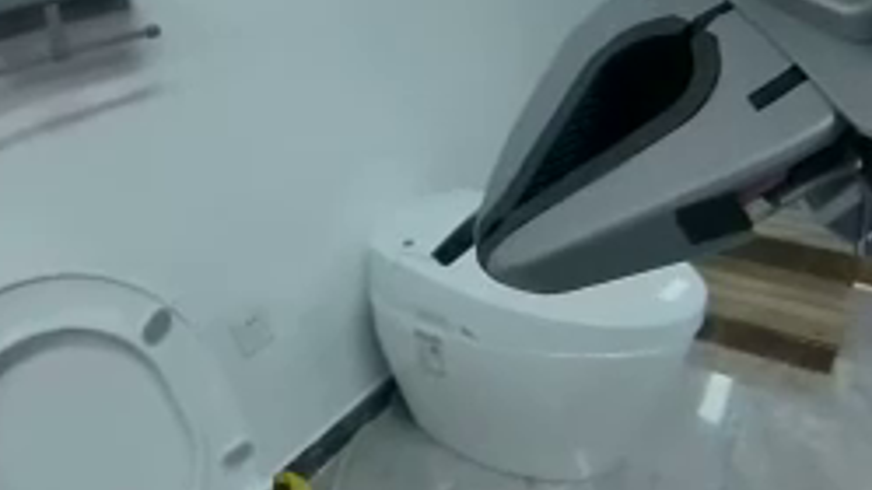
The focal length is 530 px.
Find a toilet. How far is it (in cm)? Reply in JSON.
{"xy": [541, 390], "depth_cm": 94.0}
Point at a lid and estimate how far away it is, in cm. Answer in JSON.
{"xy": [64, 432], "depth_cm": 50.4}
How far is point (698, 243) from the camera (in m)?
0.125
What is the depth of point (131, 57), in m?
0.717
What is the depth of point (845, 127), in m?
0.092
